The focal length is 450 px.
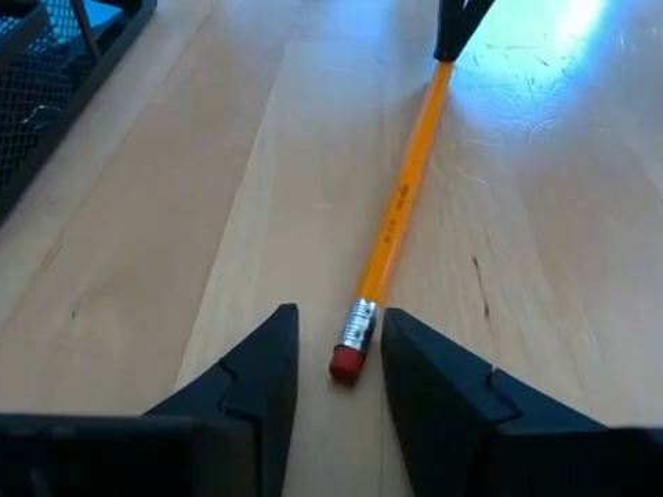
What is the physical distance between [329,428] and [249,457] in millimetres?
36

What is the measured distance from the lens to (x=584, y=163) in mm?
137

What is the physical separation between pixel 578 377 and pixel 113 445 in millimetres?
93

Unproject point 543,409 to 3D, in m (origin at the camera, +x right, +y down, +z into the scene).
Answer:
(0.029, 0.022, 0.064)

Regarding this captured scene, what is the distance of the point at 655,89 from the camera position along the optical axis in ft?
0.554

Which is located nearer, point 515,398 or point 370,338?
point 515,398

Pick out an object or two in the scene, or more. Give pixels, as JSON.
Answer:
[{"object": "orange pencil", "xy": [402, 207]}]

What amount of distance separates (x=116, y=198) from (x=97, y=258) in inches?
1.00

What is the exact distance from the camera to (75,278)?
0.121 meters

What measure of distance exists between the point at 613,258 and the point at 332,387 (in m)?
0.077

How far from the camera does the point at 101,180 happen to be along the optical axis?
147 millimetres

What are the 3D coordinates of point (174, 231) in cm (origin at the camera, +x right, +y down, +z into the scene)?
(-4.8, -0.5, 13.4)

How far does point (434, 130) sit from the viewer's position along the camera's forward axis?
0.474 feet

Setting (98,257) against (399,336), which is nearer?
(399,336)

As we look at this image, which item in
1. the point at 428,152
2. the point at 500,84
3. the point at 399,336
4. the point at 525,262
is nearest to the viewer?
the point at 399,336

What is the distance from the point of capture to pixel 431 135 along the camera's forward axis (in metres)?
0.141

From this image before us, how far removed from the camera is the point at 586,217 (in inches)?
4.83

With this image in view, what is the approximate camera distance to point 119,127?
6.52 inches
